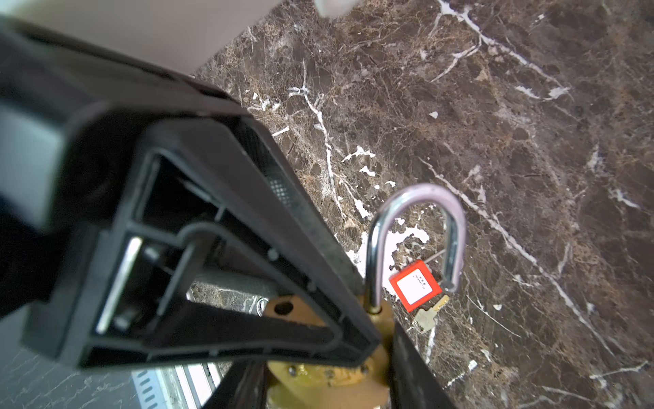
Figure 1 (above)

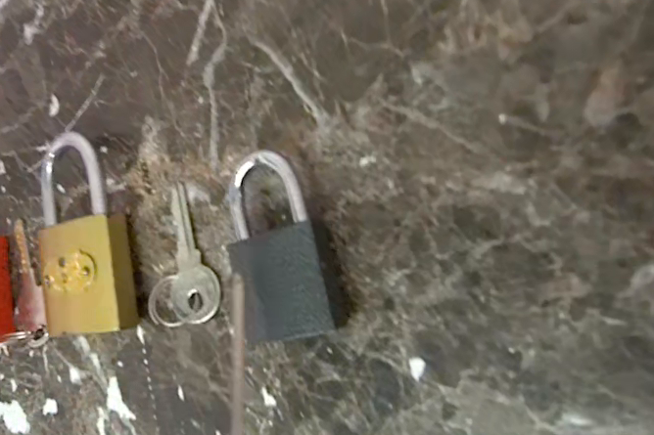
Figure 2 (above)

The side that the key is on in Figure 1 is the right.
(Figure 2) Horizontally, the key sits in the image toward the left.
